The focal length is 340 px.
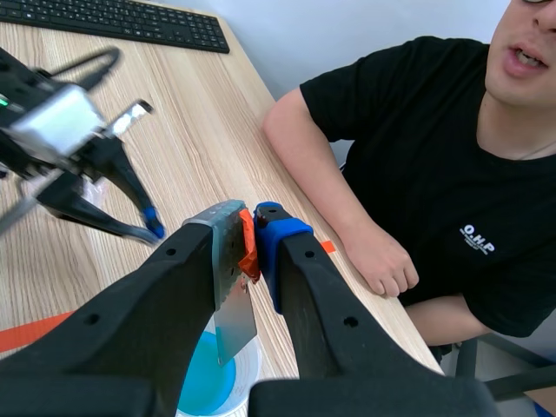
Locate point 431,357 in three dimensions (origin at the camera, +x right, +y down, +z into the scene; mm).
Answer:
(217, 221, 495)

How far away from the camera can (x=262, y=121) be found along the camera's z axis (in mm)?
658

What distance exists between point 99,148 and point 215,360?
0.240 m

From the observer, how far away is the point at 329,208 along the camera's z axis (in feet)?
1.799

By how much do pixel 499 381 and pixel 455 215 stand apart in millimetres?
934

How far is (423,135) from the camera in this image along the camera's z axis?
0.539m

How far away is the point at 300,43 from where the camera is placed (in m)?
0.827

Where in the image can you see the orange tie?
[248,248]

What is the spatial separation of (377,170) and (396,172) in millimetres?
36

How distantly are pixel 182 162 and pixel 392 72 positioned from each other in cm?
36.4

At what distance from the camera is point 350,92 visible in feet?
1.862

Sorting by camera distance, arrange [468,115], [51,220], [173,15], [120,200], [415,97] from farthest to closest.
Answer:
1. [173,15]
2. [415,97]
3. [468,115]
4. [120,200]
5. [51,220]

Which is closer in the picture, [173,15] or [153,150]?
[153,150]

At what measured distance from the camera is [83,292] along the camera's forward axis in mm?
364

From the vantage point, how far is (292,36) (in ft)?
2.694

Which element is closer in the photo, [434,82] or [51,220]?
[51,220]

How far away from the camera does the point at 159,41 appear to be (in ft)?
2.171

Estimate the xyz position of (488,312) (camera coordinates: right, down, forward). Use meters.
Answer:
(0.351, 0.180, 0.576)
